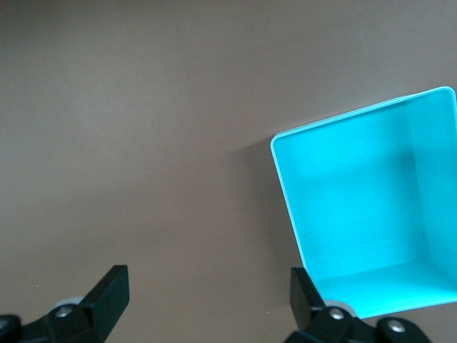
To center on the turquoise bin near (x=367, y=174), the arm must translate right.
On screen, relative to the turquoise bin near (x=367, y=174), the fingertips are lower.
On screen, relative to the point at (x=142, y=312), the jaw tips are higher.
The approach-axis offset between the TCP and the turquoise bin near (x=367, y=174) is 31.6cm.
